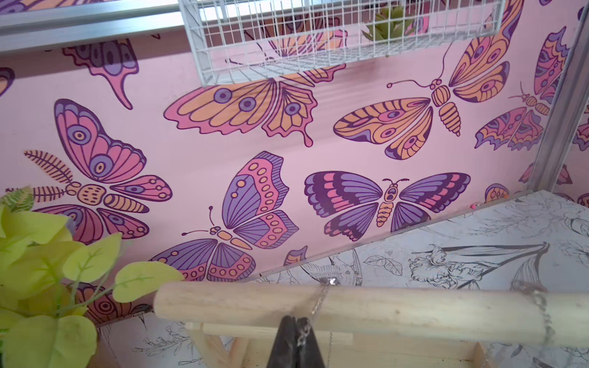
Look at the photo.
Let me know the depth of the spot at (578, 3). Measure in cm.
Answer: I'd estimate 44.2 cm.
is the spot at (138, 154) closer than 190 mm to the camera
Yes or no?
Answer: no
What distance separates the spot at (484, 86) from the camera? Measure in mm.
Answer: Roughly 461 mm from the viewpoint.
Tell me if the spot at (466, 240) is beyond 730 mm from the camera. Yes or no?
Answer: no
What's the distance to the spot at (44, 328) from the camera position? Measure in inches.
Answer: Depth: 5.9 in.
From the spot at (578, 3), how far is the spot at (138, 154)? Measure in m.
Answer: Straight line: 0.783 m.
